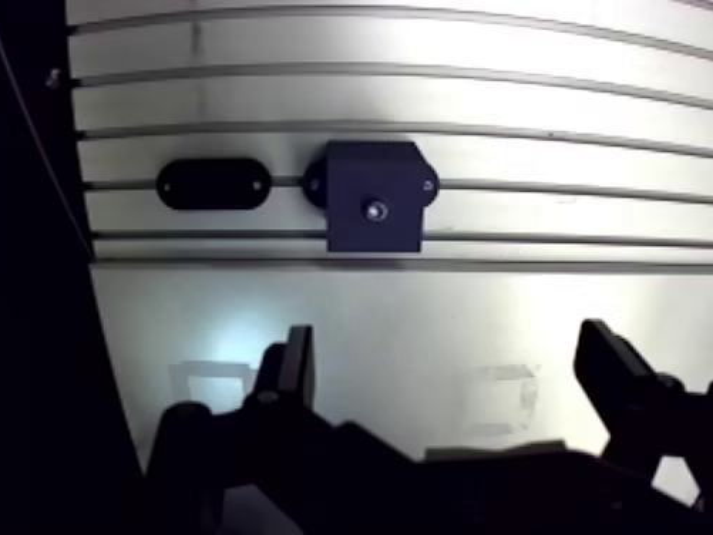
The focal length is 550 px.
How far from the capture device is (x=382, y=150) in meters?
0.430

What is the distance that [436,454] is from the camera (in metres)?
0.600

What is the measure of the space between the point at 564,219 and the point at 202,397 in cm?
41.3

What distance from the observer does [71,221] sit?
488mm

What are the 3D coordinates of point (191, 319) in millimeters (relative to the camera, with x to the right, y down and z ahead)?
(-162, 51, 520)

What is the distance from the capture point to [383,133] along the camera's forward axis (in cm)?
45.8

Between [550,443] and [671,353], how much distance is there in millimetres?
179

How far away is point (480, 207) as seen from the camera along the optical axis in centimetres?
48.8

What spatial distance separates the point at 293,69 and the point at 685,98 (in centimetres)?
37.5

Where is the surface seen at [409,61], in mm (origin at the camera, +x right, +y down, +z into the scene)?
(44, -172, 432)

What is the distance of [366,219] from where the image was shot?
1.372 ft

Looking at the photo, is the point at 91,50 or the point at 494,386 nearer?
the point at 91,50

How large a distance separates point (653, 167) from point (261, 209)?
1.245 ft

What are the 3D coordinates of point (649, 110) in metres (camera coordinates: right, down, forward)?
(0.277, -0.149, 0.447)

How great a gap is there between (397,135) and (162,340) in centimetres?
30.7

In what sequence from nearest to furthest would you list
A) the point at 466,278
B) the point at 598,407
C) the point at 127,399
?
1. the point at 598,407
2. the point at 466,278
3. the point at 127,399

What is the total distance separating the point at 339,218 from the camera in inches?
16.41

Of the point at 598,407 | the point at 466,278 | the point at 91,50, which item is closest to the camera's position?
the point at 598,407

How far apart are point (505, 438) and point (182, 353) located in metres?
0.372

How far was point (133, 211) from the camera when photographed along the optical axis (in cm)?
48.4

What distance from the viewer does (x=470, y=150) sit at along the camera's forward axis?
46.6cm

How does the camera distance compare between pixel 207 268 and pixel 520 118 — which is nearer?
pixel 520 118

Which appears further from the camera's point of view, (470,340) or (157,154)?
(470,340)
